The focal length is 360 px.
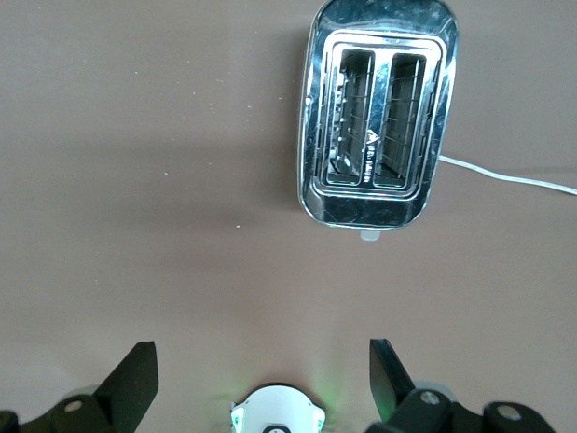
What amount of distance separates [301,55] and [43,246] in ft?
1.77

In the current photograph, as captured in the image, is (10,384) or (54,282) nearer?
(54,282)

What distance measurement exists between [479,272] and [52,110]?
0.75 m

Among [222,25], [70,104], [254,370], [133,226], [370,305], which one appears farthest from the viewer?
[254,370]

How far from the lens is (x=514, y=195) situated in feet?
1.92

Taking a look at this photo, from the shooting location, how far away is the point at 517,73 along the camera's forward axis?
20.82 inches

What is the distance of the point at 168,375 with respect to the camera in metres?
0.71

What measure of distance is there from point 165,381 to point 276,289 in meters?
0.30

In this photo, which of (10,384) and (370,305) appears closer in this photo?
(370,305)

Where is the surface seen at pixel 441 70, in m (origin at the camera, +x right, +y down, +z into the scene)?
(0.156, -0.149, 0.365)

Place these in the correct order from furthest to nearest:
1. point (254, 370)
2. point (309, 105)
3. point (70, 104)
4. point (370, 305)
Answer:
1. point (254, 370)
2. point (370, 305)
3. point (70, 104)
4. point (309, 105)

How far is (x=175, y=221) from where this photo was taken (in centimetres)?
60.6

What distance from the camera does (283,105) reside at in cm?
54.7

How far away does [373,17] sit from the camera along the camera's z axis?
0.35m

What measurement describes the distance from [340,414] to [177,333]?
371 mm

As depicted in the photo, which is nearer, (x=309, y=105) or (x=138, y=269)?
(x=309, y=105)

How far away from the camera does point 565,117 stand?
54.7 cm

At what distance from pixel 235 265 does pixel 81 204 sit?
276mm

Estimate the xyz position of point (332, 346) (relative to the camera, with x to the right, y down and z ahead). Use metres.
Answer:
(0.083, 0.246, 0.683)

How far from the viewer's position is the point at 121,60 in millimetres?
527

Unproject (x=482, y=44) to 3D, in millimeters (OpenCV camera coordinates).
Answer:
(281, -249, 517)

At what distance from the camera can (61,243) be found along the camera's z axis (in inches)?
24.40

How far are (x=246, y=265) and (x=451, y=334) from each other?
15.90 inches
